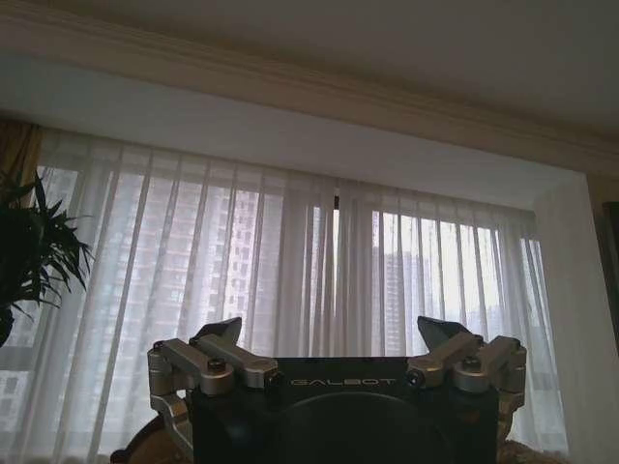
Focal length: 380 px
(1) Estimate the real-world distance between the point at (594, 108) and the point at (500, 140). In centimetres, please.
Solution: Just about 53.0 cm.
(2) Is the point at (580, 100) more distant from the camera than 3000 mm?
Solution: No.
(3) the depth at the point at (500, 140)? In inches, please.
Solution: That's 88.8 in.
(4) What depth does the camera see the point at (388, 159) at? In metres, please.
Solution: 2.430 m.
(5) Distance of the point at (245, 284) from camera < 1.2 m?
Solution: No.
